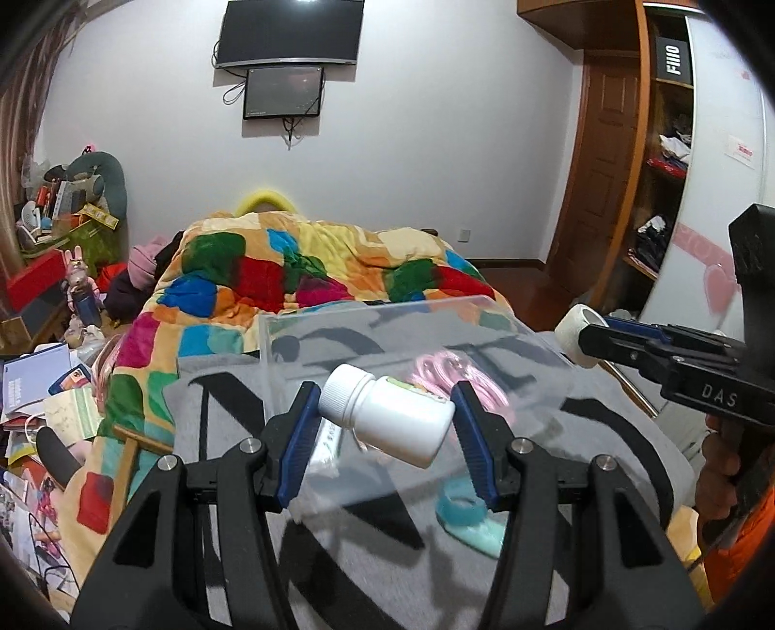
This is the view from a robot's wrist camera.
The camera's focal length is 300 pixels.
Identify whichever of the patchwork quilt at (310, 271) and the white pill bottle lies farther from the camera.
The patchwork quilt
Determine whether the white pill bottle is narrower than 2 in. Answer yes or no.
Yes
